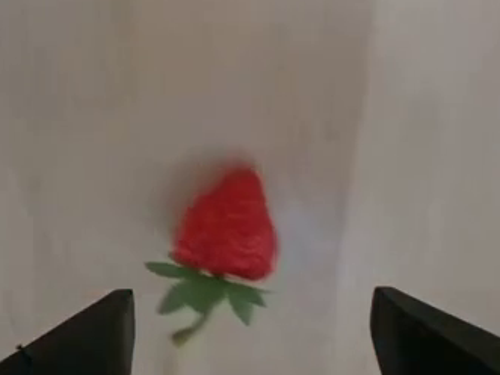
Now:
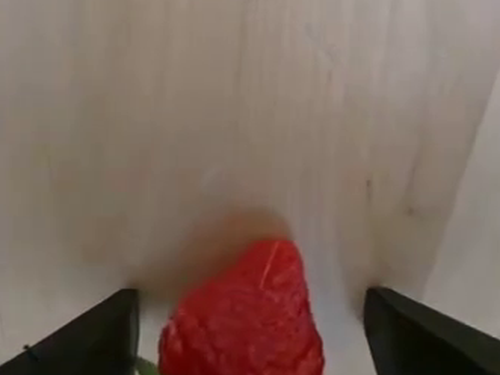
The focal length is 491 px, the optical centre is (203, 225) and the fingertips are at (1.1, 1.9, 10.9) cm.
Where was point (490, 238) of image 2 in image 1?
[379, 144]
